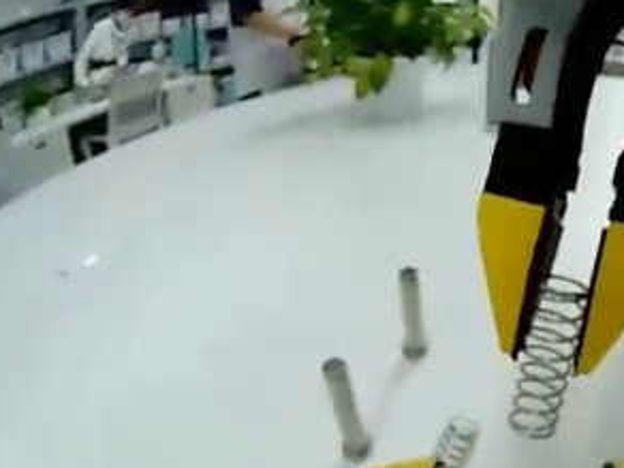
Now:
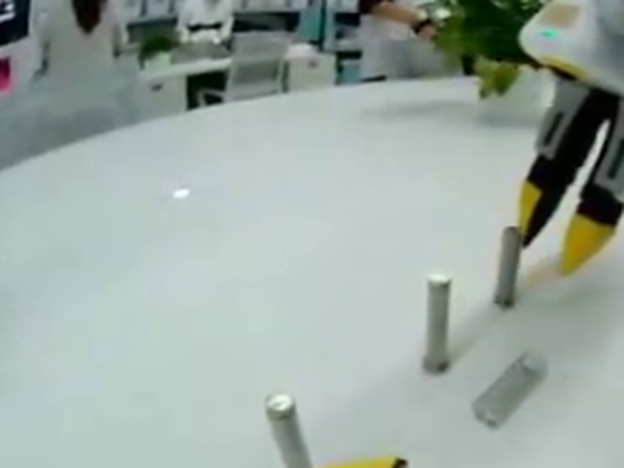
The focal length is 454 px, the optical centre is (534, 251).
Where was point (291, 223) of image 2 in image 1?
[179, 288]
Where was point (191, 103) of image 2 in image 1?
[77, 156]
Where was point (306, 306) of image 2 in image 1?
[210, 393]
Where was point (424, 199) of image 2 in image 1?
[313, 228]
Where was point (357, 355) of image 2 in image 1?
[277, 445]
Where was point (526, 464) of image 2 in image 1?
out of view
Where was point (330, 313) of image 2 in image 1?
[236, 396]
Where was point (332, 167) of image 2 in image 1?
[214, 208]
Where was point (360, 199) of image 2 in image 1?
[246, 242]
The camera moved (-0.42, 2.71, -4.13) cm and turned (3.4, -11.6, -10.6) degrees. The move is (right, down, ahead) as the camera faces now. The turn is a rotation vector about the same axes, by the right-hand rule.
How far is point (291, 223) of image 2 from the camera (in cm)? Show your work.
In image 1: (179, 288)
Lens distortion: too large to triangulate
Estimated depth ≈ 39.4 cm
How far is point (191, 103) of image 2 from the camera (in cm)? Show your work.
In image 1: (77, 156)
Lens distortion: too large to triangulate
Estimated depth ≈ 202.7 cm
